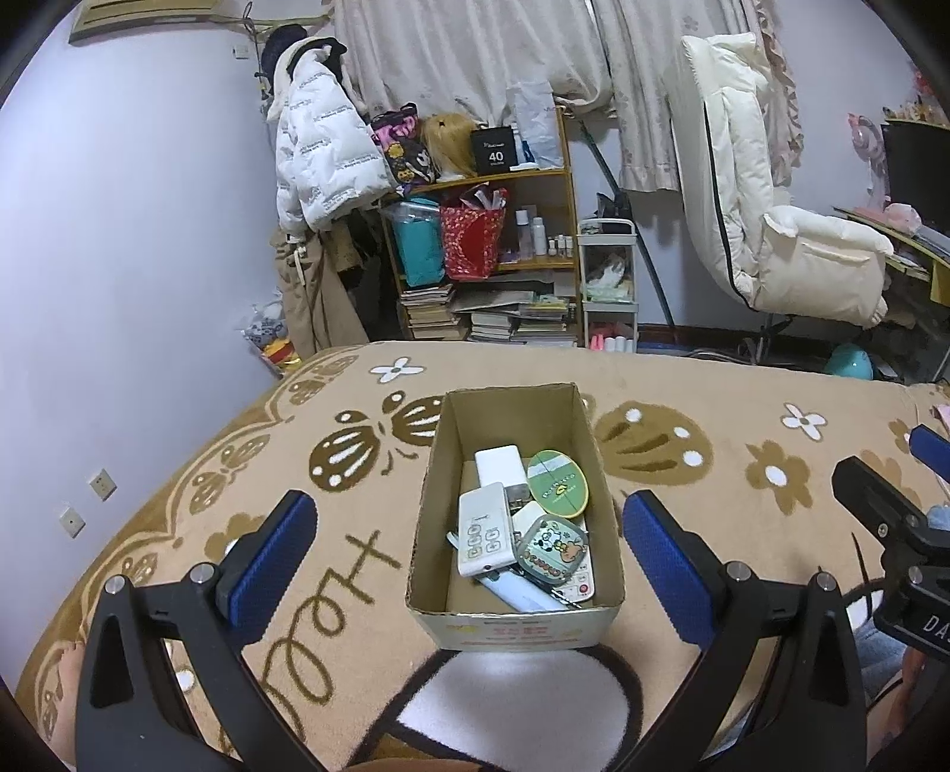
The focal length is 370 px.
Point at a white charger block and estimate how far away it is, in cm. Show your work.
Position in the image: (500, 467)
Opposite edges: (479, 480), (525, 471)
Size in the image = sqrt((525 - 479)**2 + (480 - 471)**2) = 47 px
Real size ~ 5.1 cm
Distance from the camera = focal length * real size / size in the image = 370 * 5.1 / 47 = 40.1 cm
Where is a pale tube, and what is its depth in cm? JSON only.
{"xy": [523, 594], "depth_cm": 27.1}
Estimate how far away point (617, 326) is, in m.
1.31
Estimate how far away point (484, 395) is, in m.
0.40
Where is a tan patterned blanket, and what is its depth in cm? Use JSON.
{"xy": [683, 380], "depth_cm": 52.0}
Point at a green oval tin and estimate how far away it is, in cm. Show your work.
Position in the image: (559, 480)
Opposite edges: (539, 504), (577, 464)
Size in the image = sqrt((577 - 539)**2 + (504 - 464)**2) = 55 px
Real size ~ 5.6 cm
Distance from the camera = focal length * real size / size in the image = 370 * 5.6 / 55 = 37.7 cm
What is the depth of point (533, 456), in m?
0.44
